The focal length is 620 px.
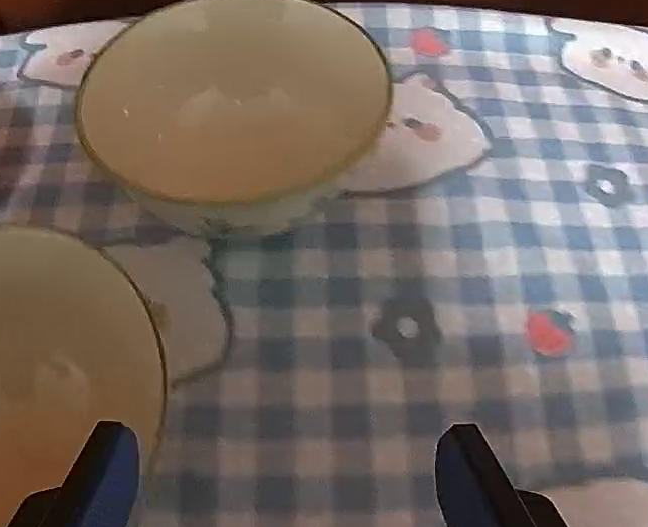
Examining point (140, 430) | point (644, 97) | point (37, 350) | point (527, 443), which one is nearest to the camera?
point (140, 430)

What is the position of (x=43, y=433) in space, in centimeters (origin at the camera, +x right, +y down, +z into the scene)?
(-10.0, 6.1, 20.0)

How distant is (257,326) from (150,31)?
5.51 inches

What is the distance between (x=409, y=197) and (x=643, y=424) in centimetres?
15.2

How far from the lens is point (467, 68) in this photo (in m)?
0.350

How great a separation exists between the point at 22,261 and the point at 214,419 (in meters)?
0.096

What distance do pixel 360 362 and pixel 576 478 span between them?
0.336ft

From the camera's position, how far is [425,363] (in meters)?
0.251

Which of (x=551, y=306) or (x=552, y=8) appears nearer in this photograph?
(x=551, y=306)

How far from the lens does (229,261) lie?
0.273 meters

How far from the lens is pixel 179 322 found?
0.843 ft

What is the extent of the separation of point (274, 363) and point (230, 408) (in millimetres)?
26

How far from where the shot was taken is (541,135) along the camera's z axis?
12.73 inches

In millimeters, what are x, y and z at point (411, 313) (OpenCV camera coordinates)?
(38, 21, 263)

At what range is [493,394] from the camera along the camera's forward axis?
0.802 feet

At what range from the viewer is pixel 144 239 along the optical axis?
0.278 m

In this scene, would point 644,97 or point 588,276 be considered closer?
point 588,276

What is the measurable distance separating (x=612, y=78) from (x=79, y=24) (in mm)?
346

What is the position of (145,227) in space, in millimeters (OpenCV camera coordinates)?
(-84, -17, 282)

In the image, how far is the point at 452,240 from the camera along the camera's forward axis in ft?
0.931

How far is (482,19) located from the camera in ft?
1.183

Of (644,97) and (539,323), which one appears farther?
(644,97)

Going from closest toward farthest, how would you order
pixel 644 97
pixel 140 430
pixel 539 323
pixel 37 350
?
pixel 140 430, pixel 37 350, pixel 539 323, pixel 644 97
